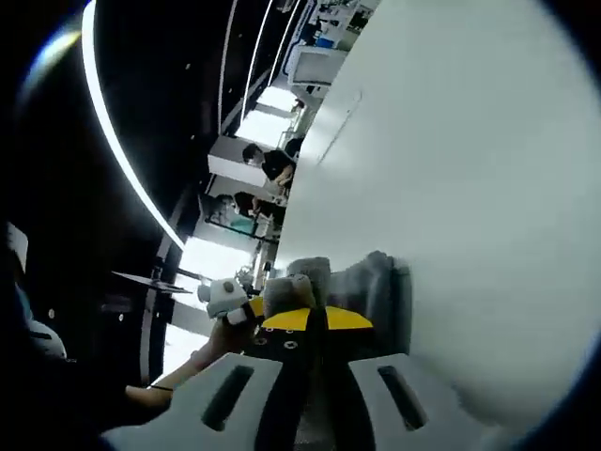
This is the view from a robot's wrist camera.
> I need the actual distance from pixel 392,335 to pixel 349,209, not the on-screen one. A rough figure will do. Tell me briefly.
Straight line: 0.2m.
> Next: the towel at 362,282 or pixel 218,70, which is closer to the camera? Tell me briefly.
It's the towel at 362,282.
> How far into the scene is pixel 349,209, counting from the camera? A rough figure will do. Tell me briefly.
0.3m from the camera.
